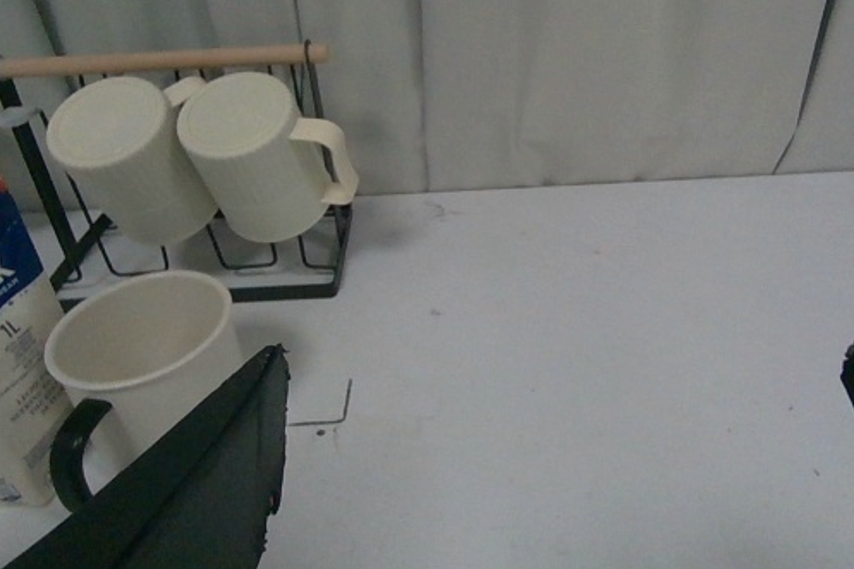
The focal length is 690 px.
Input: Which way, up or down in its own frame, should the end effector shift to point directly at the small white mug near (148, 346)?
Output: Down
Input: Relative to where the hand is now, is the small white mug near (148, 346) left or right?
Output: Left
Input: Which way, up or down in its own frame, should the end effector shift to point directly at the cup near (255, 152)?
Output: Down
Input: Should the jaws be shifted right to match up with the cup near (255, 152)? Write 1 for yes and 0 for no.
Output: 0
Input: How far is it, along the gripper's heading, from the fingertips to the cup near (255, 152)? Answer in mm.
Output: 300 mm
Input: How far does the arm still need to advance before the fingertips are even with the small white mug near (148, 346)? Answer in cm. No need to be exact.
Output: 24 cm
